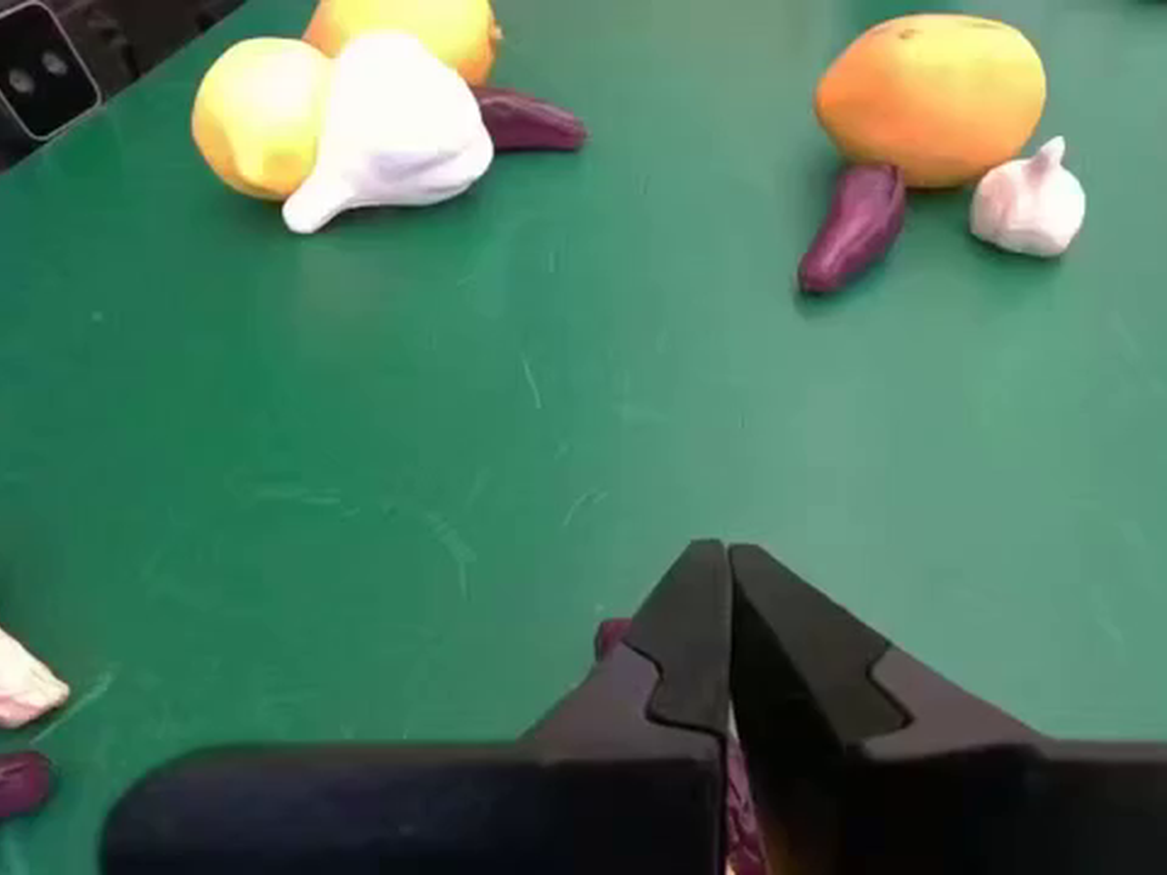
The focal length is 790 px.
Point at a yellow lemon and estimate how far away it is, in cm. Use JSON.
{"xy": [258, 100], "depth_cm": 25.6}
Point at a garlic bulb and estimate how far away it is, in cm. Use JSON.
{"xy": [1027, 210], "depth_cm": 25.1}
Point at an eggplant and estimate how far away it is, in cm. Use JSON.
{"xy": [864, 219], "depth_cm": 25.0}
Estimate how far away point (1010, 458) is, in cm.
20.5
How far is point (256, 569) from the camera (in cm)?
18.3
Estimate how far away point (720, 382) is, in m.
0.225
